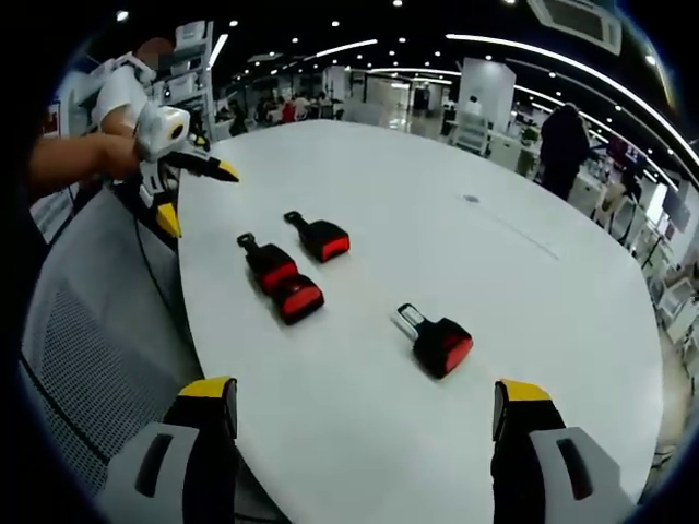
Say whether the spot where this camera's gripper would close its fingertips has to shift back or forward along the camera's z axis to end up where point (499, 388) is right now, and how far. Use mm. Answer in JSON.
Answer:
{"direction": "back", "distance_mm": 38}

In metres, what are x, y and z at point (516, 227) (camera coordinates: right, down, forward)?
(0.363, -0.098, 0.432)

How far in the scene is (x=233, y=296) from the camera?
0.274 metres

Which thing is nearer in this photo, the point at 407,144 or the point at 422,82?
the point at 407,144

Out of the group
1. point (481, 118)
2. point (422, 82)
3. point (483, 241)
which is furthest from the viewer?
point (422, 82)

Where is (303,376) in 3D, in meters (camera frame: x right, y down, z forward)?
(-0.052, 0.103, 0.206)

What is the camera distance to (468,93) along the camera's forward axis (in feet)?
10.718

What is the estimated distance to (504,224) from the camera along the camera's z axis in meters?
0.437

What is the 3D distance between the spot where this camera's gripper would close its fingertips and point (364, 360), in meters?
0.100

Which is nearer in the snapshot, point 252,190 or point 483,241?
point 483,241

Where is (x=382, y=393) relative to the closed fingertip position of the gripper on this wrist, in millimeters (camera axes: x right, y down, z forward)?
(21, 54, 71)

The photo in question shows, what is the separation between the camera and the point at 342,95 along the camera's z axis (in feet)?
14.095

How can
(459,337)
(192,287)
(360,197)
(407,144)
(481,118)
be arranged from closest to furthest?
(459,337) → (192,287) → (360,197) → (407,144) → (481,118)

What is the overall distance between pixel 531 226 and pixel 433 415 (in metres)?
0.510

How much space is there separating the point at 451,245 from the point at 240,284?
332 millimetres

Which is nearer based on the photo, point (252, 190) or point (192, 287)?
point (192, 287)

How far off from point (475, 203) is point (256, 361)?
54.9cm

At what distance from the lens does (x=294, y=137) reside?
102.2cm

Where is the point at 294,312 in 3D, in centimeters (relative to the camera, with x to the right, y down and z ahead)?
(-6.5, 4.4, 23.6)

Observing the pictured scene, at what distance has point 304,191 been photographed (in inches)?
19.60

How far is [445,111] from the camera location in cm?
385.0

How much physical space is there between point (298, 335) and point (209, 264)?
0.668 feet

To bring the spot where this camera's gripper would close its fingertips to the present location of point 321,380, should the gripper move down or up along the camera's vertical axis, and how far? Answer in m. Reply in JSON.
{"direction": "down", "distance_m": 0.043}

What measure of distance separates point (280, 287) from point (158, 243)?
28.1 centimetres

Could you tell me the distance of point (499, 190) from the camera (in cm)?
59.2

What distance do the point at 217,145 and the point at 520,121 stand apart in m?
5.022

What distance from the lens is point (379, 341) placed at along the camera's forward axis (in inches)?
9.39
